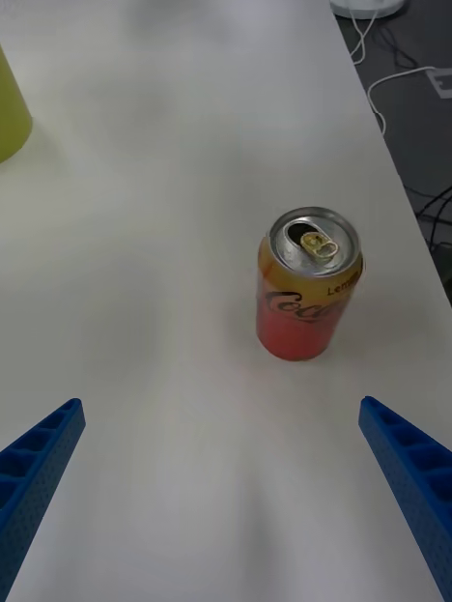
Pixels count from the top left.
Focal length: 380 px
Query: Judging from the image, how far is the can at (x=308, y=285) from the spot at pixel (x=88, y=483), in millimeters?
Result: 215 mm
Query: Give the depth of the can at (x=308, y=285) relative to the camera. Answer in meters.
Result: 0.22 m
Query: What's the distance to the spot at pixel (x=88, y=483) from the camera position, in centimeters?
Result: 28 cm
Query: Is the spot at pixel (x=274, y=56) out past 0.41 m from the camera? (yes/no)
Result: yes
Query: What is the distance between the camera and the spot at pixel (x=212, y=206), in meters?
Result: 0.41 m
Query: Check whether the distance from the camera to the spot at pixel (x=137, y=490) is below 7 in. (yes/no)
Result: no
